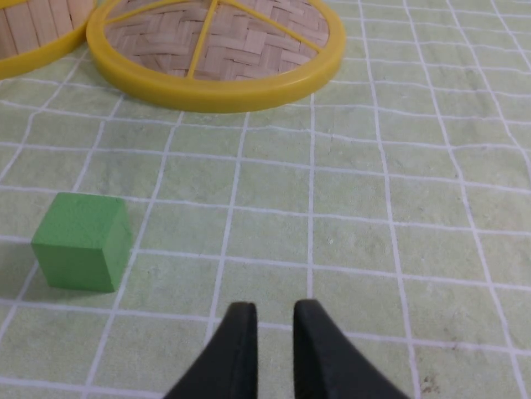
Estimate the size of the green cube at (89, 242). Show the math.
True span ≈ 5.2 cm
Edges: (32, 237), (131, 247)
Span in the image = √((131 − 32)² + (247 − 237)²) = 100 px
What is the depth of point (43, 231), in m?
0.237
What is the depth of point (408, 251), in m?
0.284
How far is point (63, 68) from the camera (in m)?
0.407
